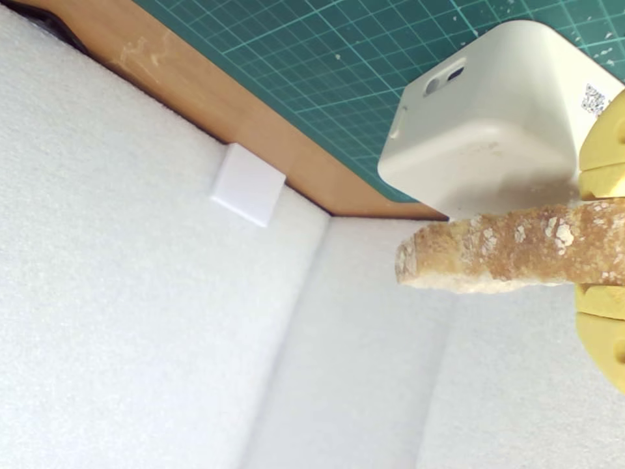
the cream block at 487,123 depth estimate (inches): 9.0
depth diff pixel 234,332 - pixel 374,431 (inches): 3.3
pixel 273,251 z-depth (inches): 22.9
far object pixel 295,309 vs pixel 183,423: pixel 295,309
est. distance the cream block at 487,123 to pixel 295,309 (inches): 16.7
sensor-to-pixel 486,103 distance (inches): 9.1
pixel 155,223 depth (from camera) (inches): 19.2
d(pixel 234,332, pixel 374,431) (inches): 7.5
